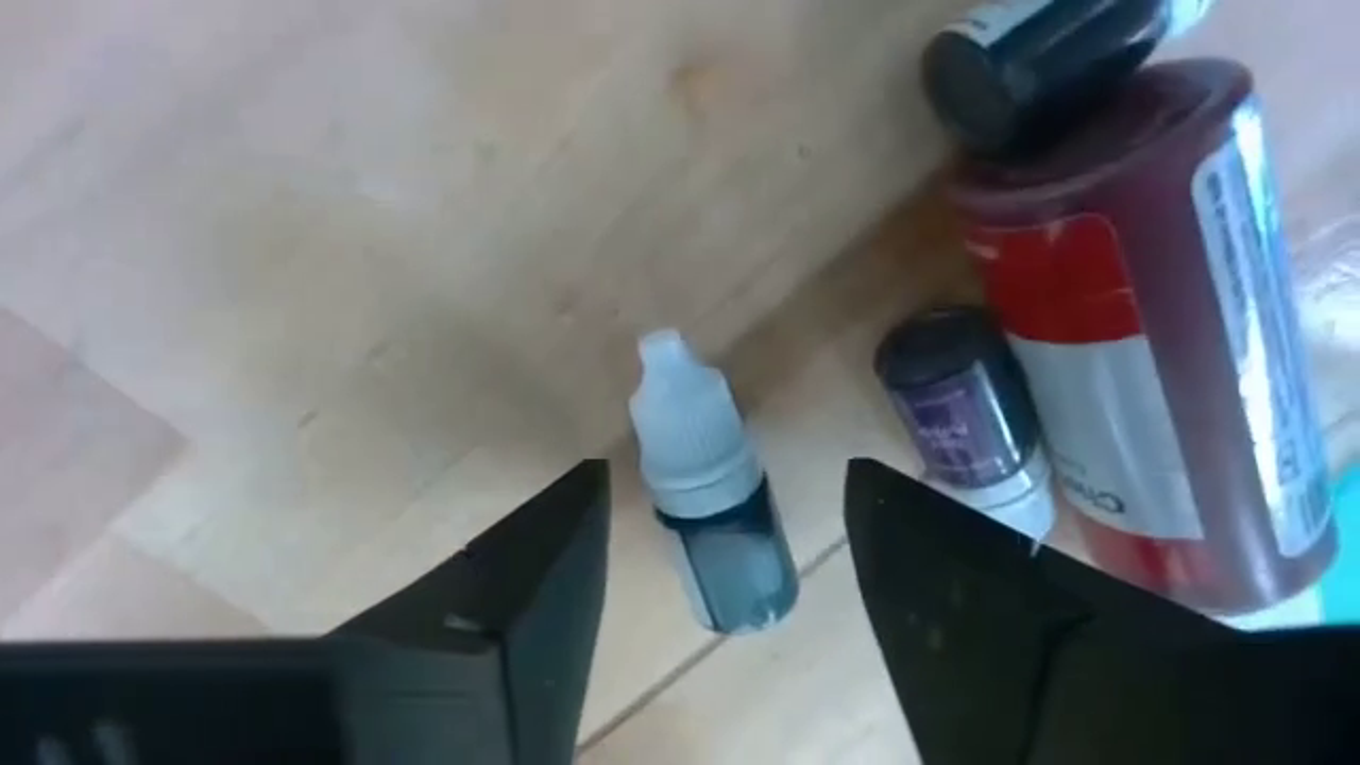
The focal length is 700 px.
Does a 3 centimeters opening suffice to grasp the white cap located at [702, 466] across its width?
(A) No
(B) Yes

B

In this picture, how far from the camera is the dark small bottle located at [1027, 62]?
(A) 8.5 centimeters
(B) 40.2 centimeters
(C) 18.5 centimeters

A

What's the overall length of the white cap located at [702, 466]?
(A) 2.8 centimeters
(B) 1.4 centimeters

A

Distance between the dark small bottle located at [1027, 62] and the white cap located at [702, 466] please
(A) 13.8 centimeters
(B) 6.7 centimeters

B

